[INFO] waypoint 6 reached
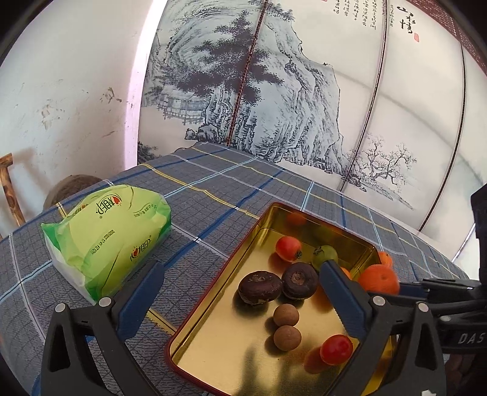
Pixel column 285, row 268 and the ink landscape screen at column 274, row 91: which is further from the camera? The ink landscape screen at column 274, row 91.
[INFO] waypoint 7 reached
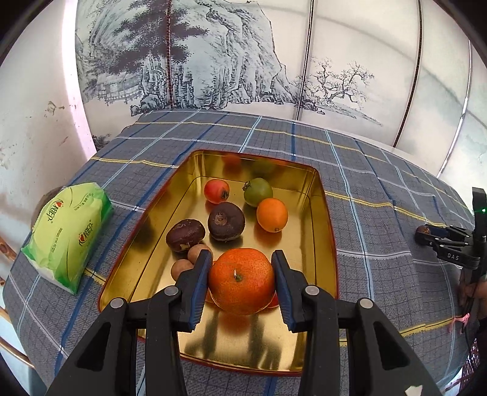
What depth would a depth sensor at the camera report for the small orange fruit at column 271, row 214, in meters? ~0.20 metres.
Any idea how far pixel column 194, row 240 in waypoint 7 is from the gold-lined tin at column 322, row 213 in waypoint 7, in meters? ~0.14 metres.
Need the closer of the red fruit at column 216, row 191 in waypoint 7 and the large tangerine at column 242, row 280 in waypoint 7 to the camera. The large tangerine.
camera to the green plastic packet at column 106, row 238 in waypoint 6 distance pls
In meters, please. ~0.12 metres.
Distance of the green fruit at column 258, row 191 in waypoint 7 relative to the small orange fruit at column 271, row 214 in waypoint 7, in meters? ~0.04 metres.
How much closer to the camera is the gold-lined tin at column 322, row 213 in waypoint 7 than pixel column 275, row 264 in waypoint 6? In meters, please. 0.03 metres.
